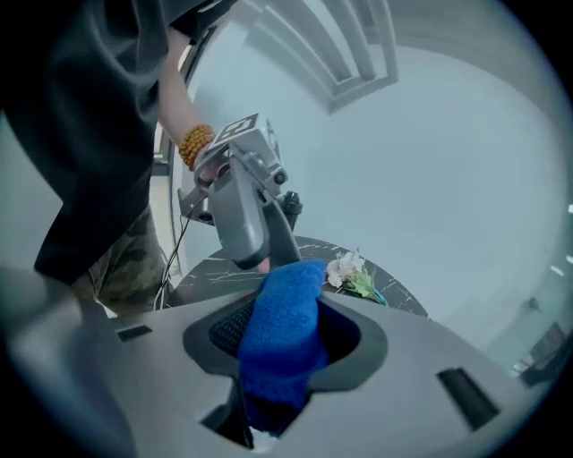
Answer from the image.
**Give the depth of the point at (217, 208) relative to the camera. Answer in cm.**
10.3 centimeters

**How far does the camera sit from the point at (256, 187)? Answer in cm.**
14.4 centimeters

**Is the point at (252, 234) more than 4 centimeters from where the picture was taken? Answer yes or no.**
yes

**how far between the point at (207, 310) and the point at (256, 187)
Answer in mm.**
122 millimeters

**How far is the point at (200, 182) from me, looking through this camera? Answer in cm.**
13.1 centimeters

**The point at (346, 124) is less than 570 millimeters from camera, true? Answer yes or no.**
no

